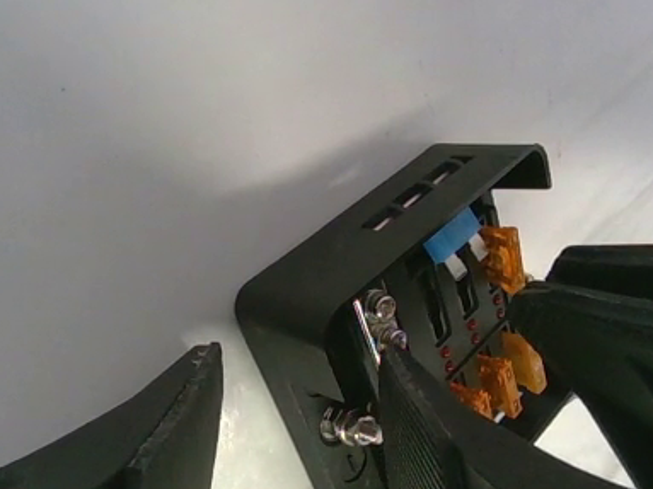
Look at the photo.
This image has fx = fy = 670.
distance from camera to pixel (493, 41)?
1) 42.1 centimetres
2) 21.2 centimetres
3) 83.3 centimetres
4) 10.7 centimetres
2
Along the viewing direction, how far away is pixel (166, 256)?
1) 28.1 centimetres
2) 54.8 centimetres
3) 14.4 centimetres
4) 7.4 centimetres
3
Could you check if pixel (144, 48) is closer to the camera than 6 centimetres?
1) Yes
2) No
2
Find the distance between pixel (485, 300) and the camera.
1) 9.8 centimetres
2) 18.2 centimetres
2
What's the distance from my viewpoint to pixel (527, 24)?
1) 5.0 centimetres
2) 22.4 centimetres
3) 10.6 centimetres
2
